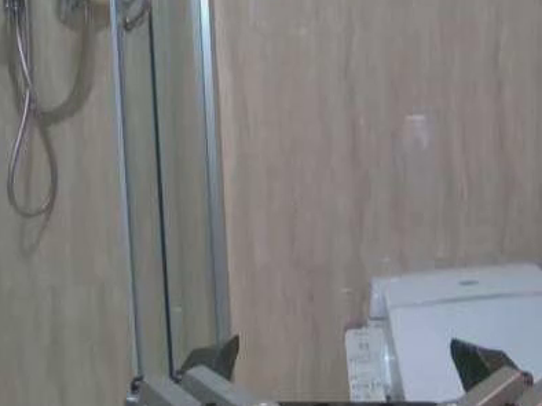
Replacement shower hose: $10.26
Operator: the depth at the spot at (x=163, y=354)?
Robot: Approximately 783mm.
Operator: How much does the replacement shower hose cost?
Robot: The replacement shower hose costs $10.26.
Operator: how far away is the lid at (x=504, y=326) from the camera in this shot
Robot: I'd estimate 770mm.
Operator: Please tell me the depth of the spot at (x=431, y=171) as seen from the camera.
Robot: Around 1088mm.
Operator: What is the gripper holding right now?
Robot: Nothing, it's empty.
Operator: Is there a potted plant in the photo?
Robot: No, there isn't one.
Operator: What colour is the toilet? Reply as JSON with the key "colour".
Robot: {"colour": "white"}
